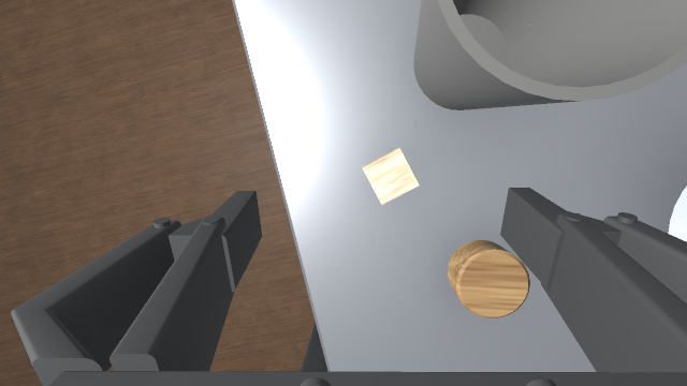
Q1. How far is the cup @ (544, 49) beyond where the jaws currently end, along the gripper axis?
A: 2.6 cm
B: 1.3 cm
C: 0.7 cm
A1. A

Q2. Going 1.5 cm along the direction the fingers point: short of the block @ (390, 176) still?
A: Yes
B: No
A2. A

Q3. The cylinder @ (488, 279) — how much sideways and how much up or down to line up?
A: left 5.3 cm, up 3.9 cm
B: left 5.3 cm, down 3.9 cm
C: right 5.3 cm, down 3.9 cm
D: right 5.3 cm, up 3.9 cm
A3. C

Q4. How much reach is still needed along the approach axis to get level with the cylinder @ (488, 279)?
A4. 1.1 cm.

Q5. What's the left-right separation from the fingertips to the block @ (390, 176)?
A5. Right 0.6 cm.

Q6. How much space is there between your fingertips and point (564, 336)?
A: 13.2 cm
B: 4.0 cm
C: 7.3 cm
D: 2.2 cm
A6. A

